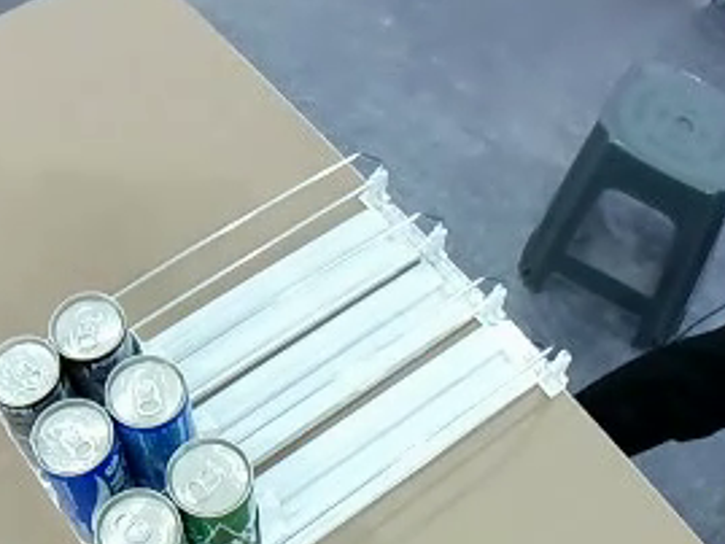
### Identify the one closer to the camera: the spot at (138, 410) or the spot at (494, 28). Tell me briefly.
Looks like the spot at (138, 410).

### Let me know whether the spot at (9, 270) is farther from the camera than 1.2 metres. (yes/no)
No.

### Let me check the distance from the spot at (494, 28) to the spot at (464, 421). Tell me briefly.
Looks like 1.757 metres.

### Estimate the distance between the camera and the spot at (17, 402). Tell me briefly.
Looks like 0.595 metres.

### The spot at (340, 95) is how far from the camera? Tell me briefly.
I'd estimate 2.156 metres.

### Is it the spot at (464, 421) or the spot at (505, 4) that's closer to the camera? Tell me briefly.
The spot at (464, 421), by the look of it.

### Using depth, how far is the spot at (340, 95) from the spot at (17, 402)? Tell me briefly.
About 1.642 metres.

